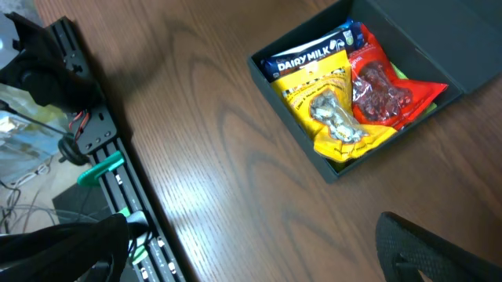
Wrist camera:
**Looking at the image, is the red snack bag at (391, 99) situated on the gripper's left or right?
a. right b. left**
a

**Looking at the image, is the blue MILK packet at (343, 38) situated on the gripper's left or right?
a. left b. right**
b

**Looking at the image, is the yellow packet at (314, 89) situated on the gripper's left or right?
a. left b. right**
b

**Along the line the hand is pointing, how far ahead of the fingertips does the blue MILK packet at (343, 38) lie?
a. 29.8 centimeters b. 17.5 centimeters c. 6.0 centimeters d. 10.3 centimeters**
a

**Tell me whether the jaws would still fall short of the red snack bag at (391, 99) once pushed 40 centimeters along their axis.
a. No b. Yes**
a

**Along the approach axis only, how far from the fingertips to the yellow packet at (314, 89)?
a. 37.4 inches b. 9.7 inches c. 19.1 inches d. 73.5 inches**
b

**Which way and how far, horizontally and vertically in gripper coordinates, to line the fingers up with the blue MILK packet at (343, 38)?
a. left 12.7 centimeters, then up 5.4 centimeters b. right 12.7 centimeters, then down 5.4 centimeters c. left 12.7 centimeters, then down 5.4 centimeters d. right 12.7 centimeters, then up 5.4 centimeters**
d

